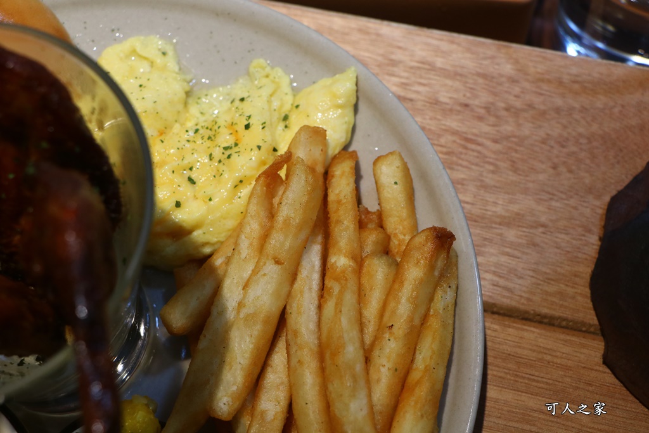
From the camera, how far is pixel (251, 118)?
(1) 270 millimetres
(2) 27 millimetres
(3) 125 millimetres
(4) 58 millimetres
(1) 270 millimetres
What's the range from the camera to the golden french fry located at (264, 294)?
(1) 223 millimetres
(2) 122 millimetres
(1) 223 millimetres
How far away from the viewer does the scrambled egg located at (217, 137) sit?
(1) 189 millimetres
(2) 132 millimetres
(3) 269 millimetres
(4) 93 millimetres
(3) 269 millimetres
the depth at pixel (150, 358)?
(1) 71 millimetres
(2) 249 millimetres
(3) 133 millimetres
(2) 249 millimetres
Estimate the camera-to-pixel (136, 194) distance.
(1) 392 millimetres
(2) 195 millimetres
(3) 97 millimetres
(2) 195 millimetres
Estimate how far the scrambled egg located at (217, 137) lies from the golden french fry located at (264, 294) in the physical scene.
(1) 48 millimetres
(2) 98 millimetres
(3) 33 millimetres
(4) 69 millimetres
(4) 69 millimetres
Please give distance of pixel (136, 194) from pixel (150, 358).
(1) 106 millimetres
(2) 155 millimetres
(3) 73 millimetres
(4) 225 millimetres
(3) 73 millimetres
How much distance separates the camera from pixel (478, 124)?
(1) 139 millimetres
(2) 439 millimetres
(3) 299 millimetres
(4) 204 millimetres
(3) 299 millimetres
